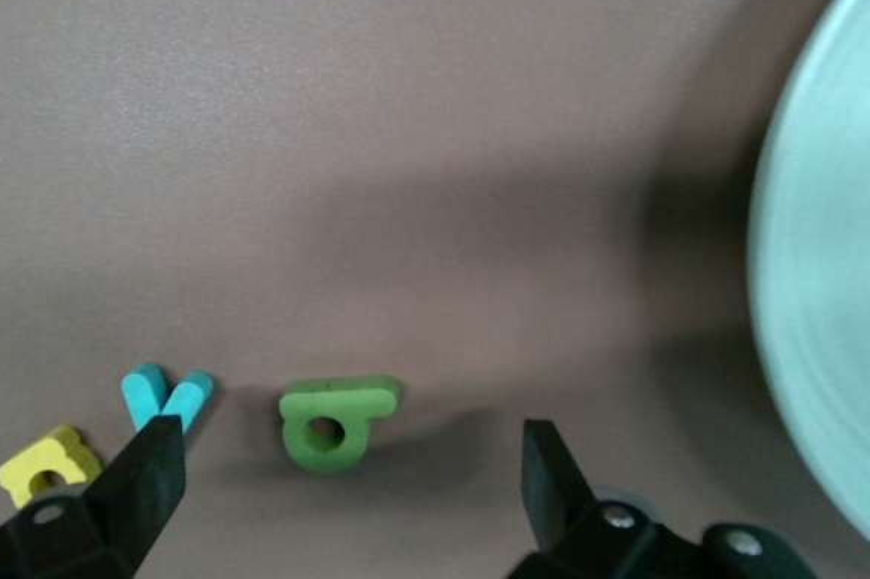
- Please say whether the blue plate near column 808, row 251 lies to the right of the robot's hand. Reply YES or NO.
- YES
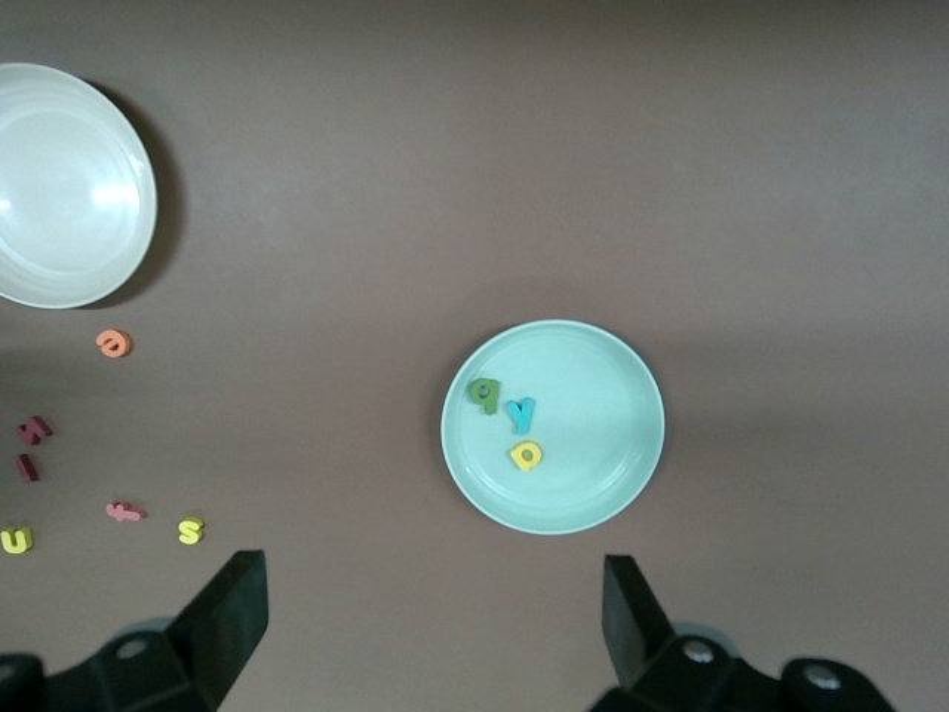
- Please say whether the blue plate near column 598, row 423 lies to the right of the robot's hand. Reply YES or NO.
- YES
